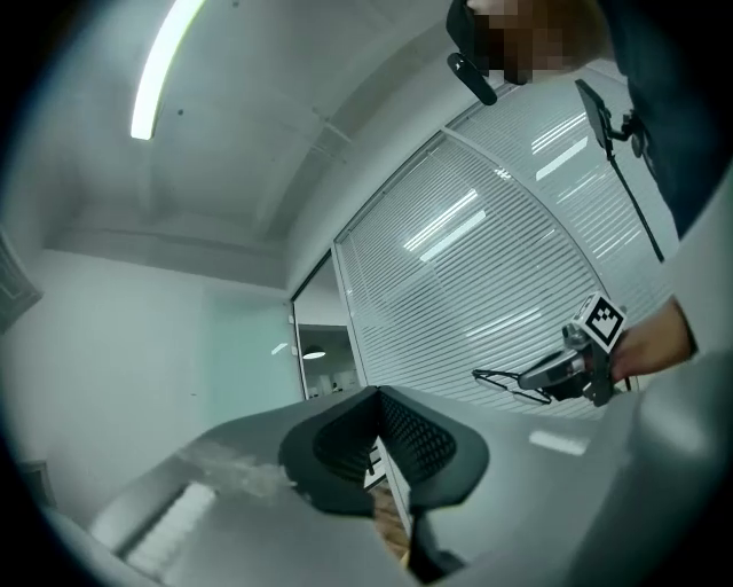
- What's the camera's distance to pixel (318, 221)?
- ~155.0 cm
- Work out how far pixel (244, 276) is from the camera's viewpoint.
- ~160.8 cm
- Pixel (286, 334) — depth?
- ~162.3 cm
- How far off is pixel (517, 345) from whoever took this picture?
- ~47.5 cm
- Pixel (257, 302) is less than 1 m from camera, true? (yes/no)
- No
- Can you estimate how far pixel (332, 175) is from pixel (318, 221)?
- ~51.4 cm
